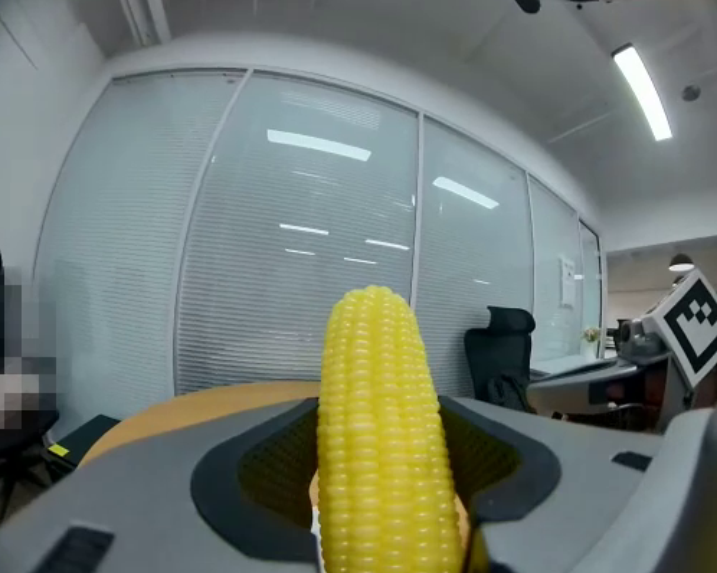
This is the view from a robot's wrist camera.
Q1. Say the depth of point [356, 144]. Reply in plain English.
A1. Measured from the camera, point [356, 144] is 1047mm away.

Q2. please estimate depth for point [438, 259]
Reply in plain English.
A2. Point [438, 259] lies at roughly 1116mm from the camera.

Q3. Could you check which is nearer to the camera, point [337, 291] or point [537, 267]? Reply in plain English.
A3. Between point [337, 291] and point [537, 267], the lens is nearest to point [337, 291].

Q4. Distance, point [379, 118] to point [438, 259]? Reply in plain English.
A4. Measured in 3D, the distance from point [379, 118] to point [438, 259] is 906mm.

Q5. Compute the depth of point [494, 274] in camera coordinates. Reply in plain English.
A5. Point [494, 274] lies at roughly 1236mm from the camera.

